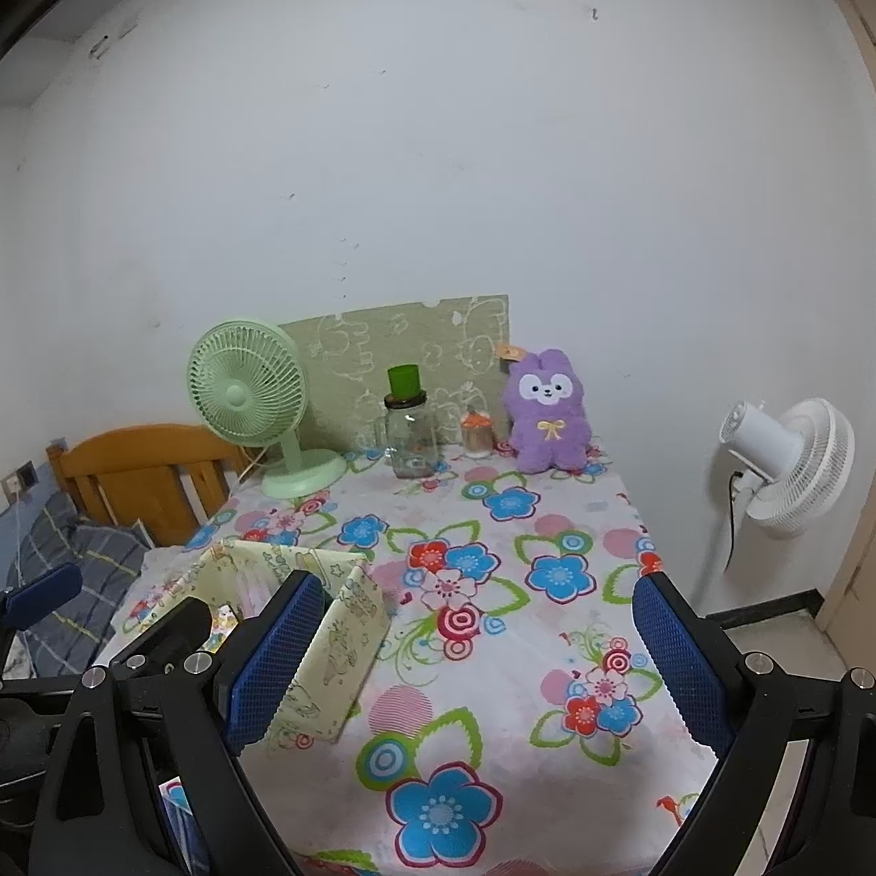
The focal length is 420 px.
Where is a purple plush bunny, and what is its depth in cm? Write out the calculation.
Location: (548, 413)
Opposite edges: (509, 417), (585, 407)
Span in the image = √((585 − 509)² + (417 − 407)²) = 77 px
Actual span ≈ 13.2 cm
Distance from the camera = focal length × actual span ÷ span in the image = 420 × 13.2 ÷ 77 = 72.0 cm
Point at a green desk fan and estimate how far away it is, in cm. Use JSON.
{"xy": [259, 412], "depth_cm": 58.0}
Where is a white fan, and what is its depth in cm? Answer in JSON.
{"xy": [791, 465], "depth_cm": 60.5}
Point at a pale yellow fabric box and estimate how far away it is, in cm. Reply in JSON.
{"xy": [339, 647], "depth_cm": 30.4}
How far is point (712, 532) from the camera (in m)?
0.916
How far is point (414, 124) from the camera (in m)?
0.558
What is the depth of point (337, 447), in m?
0.850
